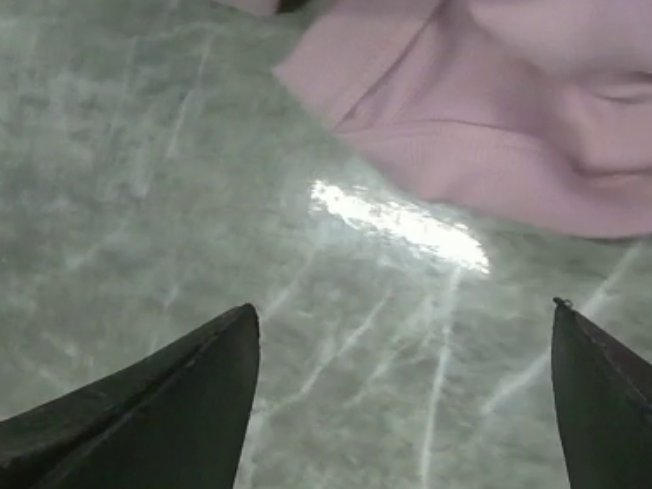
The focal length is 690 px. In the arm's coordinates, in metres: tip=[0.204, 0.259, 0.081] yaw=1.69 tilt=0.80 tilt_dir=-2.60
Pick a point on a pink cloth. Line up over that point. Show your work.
Pink cloth: at (592, 32)
Going straight down, the gripper lands at: (500, 268)
Error right in the image: about 0.033 m
Error up in the image: about 0.065 m
Image right, in the arm's axes = (cos(yaw), sin(yaw)) = (cos(1.69), sin(1.69)) = (-0.119, 0.993)
Image up, in the arm's axes = (-sin(yaw), cos(yaw)) = (-0.993, -0.119)
Move = error right * image right + error up * image up = 0.033 * (-0.119, 0.993) + 0.065 * (-0.993, -0.119) = (-0.068, 0.025) m
Target = tip + move = (0.204, 0.259) + (-0.068, 0.025) = (0.136, 0.284) m
Length of the move = sqrt((-0.068)^2 + 0.025^2) = 0.072 m
Lined up to begin with (within 0.02 m)? 0.072 >= 0.02, so no
